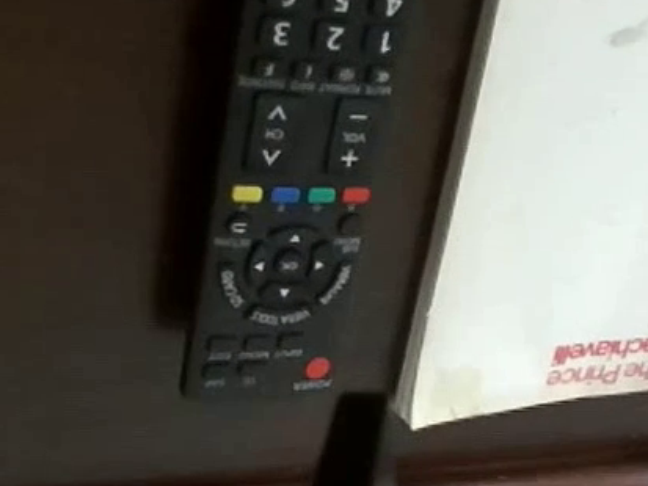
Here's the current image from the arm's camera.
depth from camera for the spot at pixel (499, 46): 342 mm
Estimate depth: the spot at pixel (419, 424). 409 mm
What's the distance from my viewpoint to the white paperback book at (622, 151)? 377 mm
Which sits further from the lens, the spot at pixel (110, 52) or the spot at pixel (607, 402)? the spot at pixel (607, 402)
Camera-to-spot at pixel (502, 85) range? 349 mm
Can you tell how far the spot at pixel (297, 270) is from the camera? 339 mm
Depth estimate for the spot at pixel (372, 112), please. 319 mm
